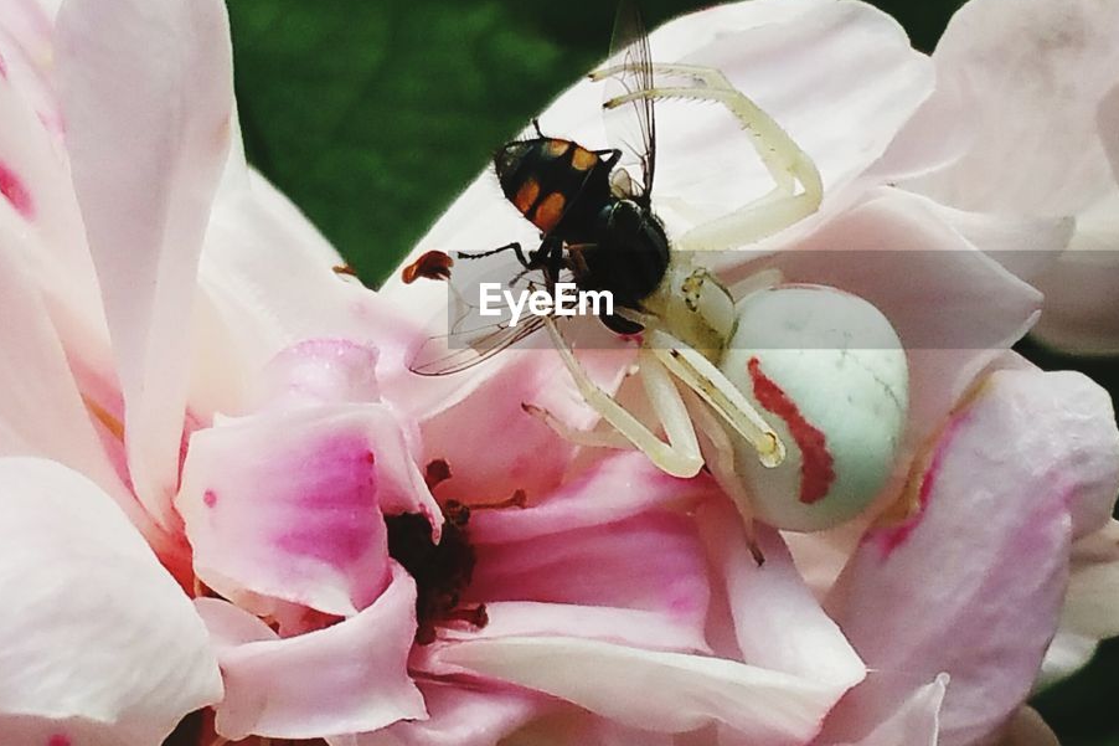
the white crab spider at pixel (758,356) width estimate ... 0.9 cm
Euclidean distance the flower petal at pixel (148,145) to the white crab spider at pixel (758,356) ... 1.6 cm
